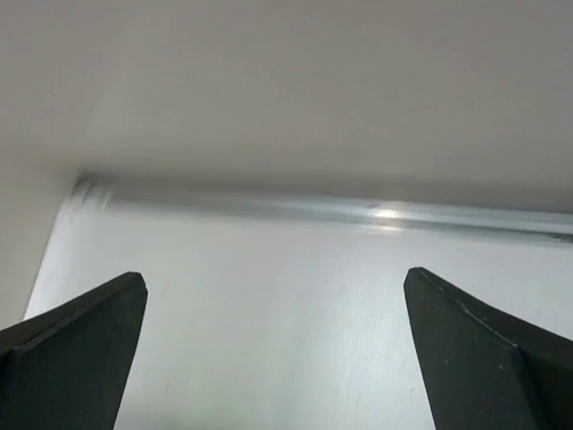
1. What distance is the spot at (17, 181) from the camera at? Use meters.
0.575 meters
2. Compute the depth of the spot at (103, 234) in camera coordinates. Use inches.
24.3 inches
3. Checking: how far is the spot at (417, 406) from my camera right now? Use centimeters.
40.2 centimeters
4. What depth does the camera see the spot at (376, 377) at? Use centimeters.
42.3 centimeters
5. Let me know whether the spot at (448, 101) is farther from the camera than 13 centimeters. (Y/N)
Y
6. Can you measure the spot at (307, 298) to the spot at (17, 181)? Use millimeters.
400 millimeters
